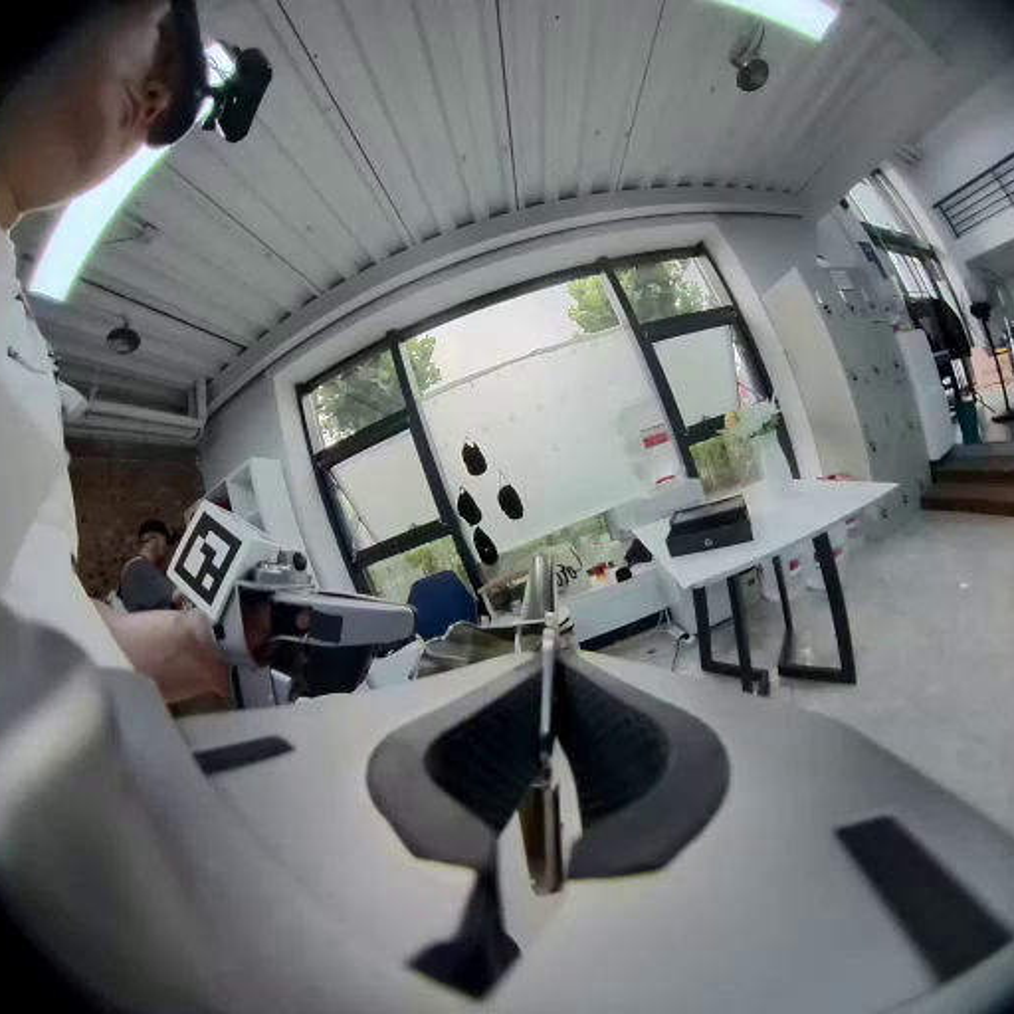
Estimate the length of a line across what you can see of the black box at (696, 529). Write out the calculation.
Actual size ≈ 23.3 cm
Opposite edges: (666, 537), (747, 516)
Apparent size = √((747 - 666)² + (537 - 516)²) = 84 px
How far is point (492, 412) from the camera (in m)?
2.061
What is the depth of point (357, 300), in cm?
158.7
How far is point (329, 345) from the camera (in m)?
1.747
